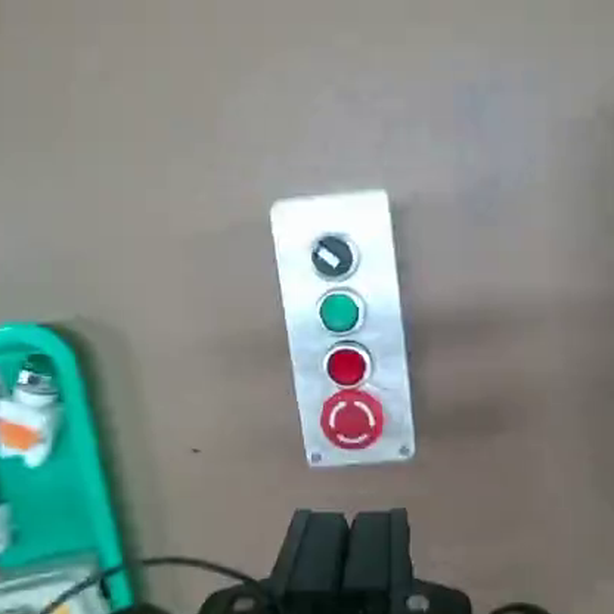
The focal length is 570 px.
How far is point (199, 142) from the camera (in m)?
0.395
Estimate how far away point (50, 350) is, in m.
0.403
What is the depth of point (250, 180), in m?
0.400
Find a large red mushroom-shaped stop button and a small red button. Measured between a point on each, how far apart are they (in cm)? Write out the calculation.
Large red mushroom-shaped stop button: pixel (350, 419), depth: about 34.7 cm
Small red button: pixel (347, 362), depth: about 34.6 cm
Offset across the image: about 3.5 cm
Depth offset = 34.7 - 34.6 = 0.1 cm
Distance = sqrt(offset across the image^2 + depth offset^2) = sqrt(3.5^2 + 0.1^2) = 3.5 cm
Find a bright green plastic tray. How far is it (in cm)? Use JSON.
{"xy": [62, 515], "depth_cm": 46.0}
